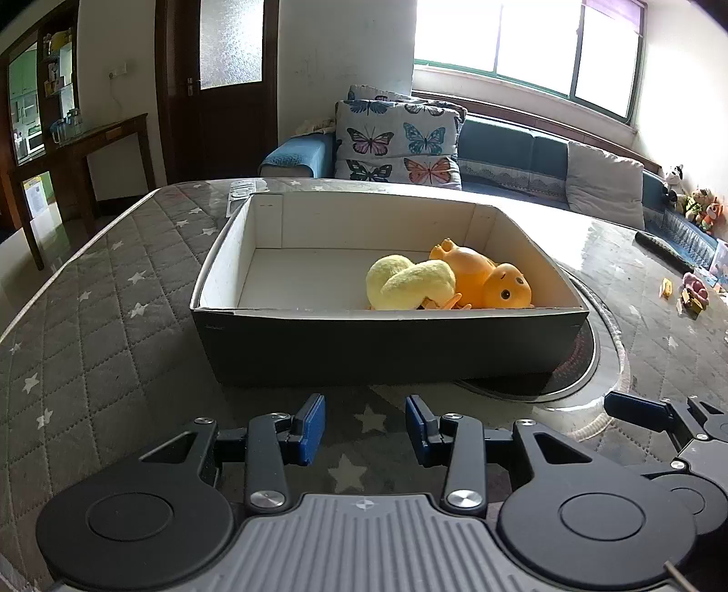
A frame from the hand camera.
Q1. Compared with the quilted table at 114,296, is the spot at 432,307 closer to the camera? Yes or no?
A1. Yes

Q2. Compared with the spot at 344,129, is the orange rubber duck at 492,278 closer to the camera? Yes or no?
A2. Yes

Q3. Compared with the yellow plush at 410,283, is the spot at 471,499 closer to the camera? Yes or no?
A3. Yes

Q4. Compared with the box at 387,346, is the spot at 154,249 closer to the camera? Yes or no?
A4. No

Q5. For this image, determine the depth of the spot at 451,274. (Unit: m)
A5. About 0.246 meters

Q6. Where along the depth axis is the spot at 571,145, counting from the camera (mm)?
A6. About 1542 millimeters

